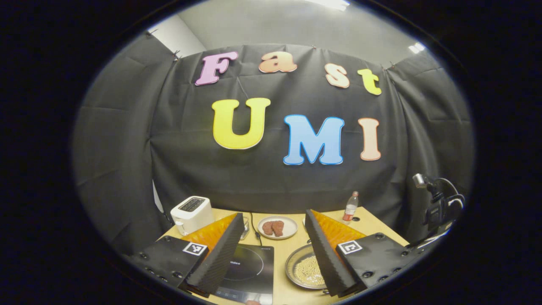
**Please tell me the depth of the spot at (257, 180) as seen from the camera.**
The spot at (257, 180) sits about 793 mm away.

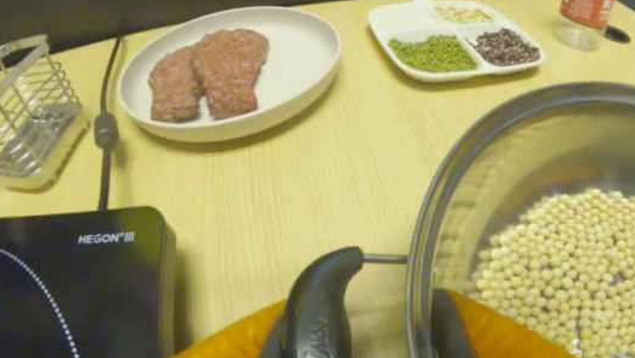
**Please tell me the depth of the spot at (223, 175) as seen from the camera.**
The spot at (223, 175) sits about 285 mm away.

